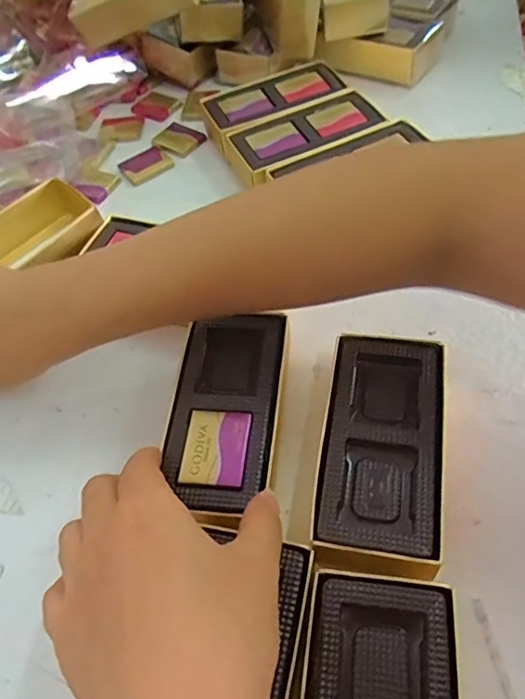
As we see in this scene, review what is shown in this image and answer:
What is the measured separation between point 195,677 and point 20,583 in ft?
0.52

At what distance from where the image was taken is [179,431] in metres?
0.27

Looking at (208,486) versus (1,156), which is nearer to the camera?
(208,486)

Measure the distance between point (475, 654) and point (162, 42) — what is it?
1.736ft

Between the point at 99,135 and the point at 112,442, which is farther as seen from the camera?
the point at 99,135

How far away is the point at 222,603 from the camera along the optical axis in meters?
0.17

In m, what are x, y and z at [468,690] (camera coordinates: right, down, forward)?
(0.084, 0.139, 0.220)

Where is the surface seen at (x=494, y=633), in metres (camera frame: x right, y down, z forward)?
(0.100, 0.122, 0.232)

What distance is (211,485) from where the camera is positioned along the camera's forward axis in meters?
0.26

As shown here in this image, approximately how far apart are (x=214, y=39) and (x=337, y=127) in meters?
0.18

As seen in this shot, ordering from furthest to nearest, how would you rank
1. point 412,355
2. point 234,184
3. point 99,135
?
point 99,135, point 234,184, point 412,355

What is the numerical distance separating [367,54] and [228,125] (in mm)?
152

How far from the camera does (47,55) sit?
0.52m

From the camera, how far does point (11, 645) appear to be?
25.3 centimetres

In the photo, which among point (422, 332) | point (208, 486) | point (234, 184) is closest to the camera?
point (208, 486)

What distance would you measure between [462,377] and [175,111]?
36.2 centimetres

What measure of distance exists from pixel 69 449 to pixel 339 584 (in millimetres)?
173

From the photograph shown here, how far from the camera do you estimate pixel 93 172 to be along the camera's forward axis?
45.2 centimetres

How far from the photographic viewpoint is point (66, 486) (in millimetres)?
297

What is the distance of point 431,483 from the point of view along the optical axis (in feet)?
0.80

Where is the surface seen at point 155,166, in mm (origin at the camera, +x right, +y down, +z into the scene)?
(-90, -154, 453)

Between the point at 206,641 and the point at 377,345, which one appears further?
the point at 377,345

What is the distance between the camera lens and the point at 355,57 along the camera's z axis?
19.01 inches
